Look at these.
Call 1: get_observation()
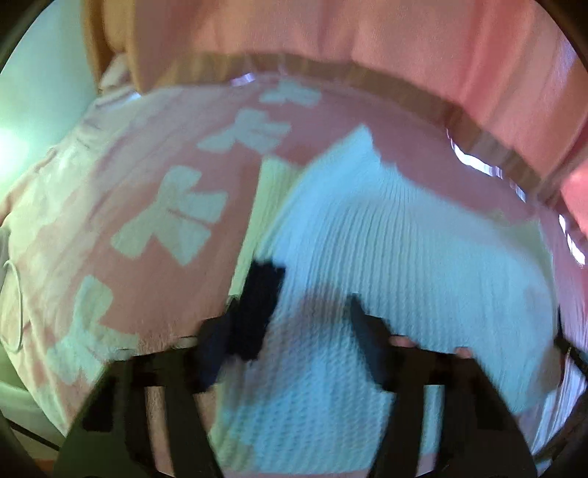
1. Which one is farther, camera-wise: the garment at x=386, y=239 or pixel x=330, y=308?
Of the garment at x=386, y=239 and pixel x=330, y=308, the one farther from the camera is the garment at x=386, y=239.
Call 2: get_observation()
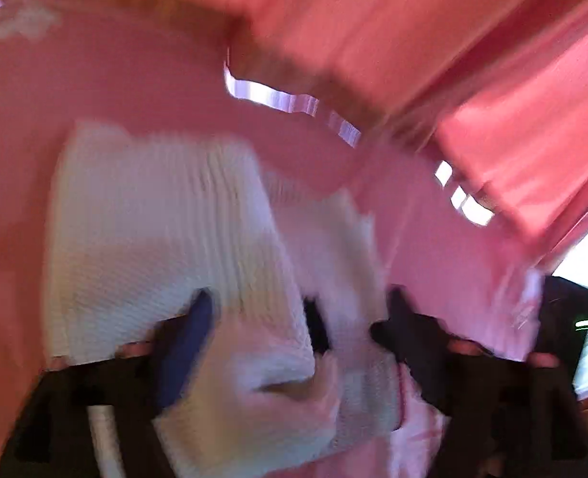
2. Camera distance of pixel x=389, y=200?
Seen from the camera, pixel x=389, y=200 lies at a depth of 42.2 cm.
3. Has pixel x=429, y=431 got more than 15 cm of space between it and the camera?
yes
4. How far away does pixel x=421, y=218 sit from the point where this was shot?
Pixel x=421, y=218 has a depth from the camera of 46.1 cm.
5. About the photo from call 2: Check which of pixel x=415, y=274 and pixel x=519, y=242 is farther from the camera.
For pixel x=415, y=274 versus pixel x=519, y=242, the deeper object is pixel x=519, y=242.
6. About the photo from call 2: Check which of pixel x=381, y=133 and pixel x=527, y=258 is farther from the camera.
Of pixel x=381, y=133 and pixel x=527, y=258, the one farther from the camera is pixel x=527, y=258.
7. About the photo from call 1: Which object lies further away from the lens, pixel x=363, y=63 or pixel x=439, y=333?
Of pixel x=363, y=63 and pixel x=439, y=333, the one farther from the camera is pixel x=363, y=63.
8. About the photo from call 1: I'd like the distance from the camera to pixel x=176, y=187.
In camera coordinates, pixel x=176, y=187 has a depth of 19.0 cm.
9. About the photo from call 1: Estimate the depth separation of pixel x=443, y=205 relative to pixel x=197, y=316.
From the camera, pixel x=443, y=205 is more distant than pixel x=197, y=316 by 7.3 cm.
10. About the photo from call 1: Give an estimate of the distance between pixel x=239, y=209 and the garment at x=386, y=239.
The direct distance between pixel x=239, y=209 and the garment at x=386, y=239 works out to 12.1 cm.
